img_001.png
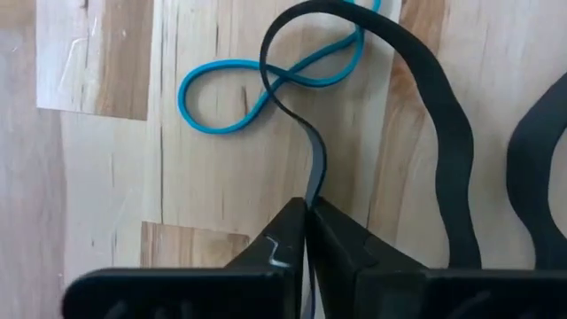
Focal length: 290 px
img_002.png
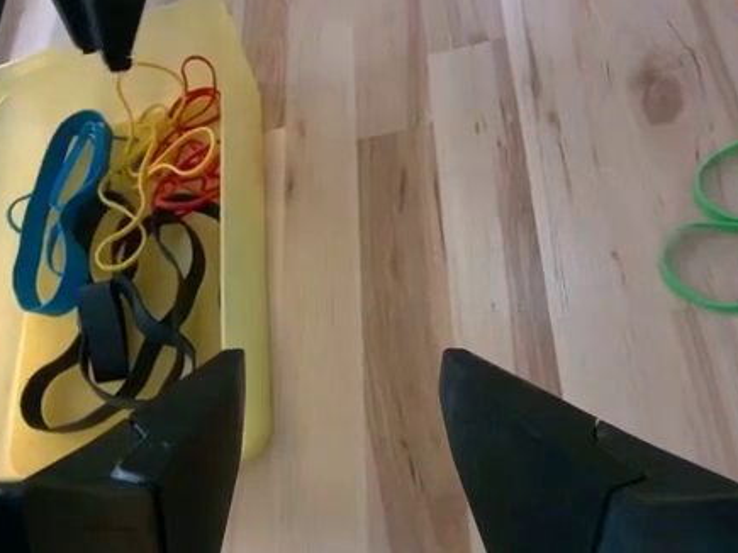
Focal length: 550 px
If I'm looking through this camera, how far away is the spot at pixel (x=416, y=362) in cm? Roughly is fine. 27 cm
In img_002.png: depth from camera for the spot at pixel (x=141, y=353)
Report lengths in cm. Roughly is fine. 29 cm
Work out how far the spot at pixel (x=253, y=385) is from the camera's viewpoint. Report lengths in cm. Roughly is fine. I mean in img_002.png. 26 cm
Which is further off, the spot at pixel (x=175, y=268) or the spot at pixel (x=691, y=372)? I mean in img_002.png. the spot at pixel (x=175, y=268)
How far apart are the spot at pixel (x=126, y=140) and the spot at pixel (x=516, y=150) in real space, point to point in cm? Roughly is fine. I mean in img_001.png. 14 cm
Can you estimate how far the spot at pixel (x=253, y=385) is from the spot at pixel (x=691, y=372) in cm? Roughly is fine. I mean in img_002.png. 19 cm
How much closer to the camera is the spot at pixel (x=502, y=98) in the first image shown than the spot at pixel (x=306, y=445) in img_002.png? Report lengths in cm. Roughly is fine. 17 cm
